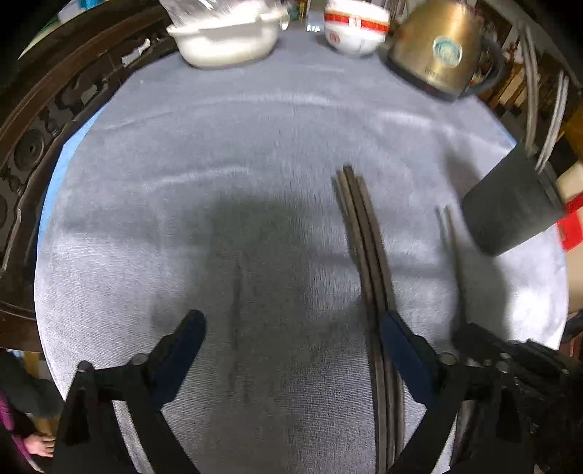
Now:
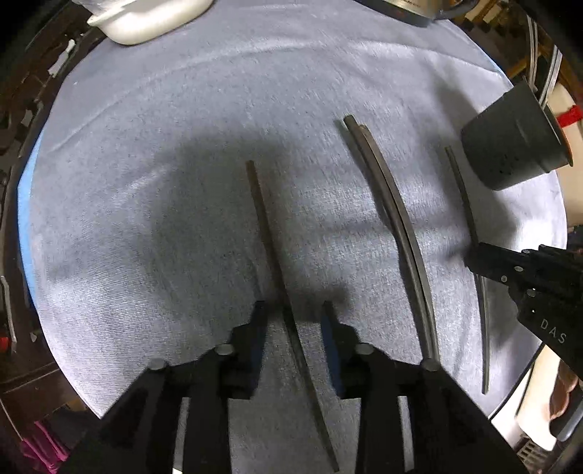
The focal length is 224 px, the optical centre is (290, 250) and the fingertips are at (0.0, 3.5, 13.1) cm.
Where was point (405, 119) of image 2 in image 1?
[408, 179]
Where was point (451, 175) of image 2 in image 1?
[445, 234]
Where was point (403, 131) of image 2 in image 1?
[404, 189]
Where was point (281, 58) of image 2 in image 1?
[313, 113]
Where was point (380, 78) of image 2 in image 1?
[393, 142]
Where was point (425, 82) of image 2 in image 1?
[436, 151]
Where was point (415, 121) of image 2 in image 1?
[419, 183]
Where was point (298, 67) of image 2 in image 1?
[325, 122]
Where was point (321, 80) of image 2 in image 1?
[341, 135]
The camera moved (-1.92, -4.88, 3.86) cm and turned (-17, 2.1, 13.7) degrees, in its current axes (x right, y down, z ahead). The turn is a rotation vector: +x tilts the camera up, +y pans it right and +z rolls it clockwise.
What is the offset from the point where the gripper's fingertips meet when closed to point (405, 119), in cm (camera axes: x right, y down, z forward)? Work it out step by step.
In image 1: (408, 179)
Lens distortion: too large to triangulate
Depth by eye ~ 11.1 cm
Right of the camera ~ 7.3 cm
Down from the camera ~ -8.3 cm
From the fingertips = (right, down, depth) - fingertips = (7.3, -8.3, 11.1) - (0.0, 3.5, 13.1) = (7.3, -11.8, -2.0) cm
Would the fingertips close on that exact spot? no
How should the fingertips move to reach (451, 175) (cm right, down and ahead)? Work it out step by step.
In image 1: (445, 234)
Lens distortion: too large to triangulate
Depth by eye ~ 11.1 cm
Right of the camera ~ 10.3 cm
Down from the camera ~ -4.8 cm
From the fingertips = (right, down, depth) - fingertips = (10.3, -4.8, 11.1) - (0.0, 3.5, 13.1) = (10.3, -8.3, -2.0) cm
Would the fingertips close on that exact spot? no
